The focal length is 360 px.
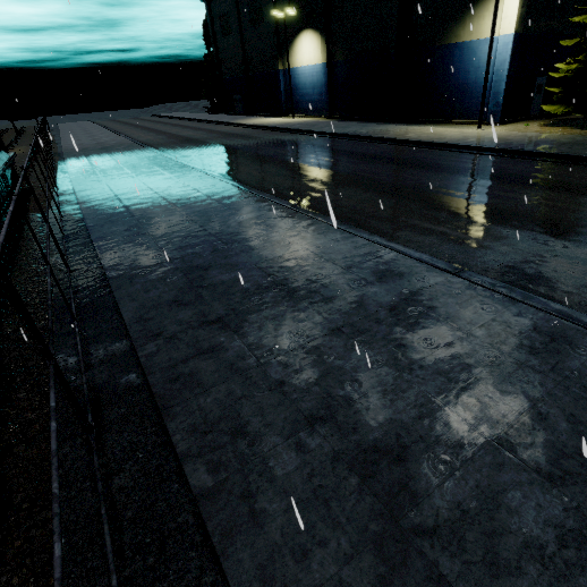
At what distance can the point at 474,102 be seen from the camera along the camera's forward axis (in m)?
25.7

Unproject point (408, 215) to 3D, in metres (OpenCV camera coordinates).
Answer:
(3.22, -2.16, 9.90)

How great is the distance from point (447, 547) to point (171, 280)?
607 cm

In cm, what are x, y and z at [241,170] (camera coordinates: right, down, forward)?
(-243, -591, 1773)

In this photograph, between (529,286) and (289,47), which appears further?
(289,47)

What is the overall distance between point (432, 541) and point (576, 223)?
8.83 metres

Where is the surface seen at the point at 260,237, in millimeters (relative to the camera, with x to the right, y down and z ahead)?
(-770, -1332, 8720)

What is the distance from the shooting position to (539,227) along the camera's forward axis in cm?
832

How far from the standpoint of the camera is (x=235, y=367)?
184 inches

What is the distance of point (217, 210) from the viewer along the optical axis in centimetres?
1110

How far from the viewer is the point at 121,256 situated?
8.46 metres

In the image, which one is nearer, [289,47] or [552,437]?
[552,437]

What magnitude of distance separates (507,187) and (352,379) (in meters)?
10.6

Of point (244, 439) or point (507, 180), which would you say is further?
point (507, 180)

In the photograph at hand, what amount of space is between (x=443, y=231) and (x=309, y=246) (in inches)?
135

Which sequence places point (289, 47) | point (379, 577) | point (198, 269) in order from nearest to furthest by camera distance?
point (379, 577)
point (198, 269)
point (289, 47)

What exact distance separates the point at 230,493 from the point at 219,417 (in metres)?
0.91

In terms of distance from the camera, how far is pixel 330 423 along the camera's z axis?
373 centimetres

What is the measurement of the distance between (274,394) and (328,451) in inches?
38.4

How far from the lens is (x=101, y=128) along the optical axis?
160 ft

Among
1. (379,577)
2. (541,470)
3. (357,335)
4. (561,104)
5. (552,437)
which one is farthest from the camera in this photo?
(561,104)

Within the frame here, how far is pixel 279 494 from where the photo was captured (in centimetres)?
314

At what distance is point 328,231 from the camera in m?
8.63
